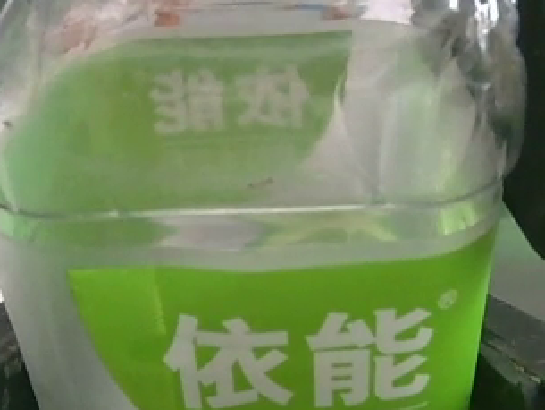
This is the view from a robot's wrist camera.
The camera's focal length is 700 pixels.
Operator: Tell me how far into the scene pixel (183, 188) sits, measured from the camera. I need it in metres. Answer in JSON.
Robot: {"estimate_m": 0.064}
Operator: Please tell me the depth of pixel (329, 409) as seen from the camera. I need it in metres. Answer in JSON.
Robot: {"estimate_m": 0.075}
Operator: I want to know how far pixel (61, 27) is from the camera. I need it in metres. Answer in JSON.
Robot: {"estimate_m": 0.064}
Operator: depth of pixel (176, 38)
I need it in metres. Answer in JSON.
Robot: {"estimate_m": 0.062}
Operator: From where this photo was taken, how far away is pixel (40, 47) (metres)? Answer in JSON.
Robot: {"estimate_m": 0.065}
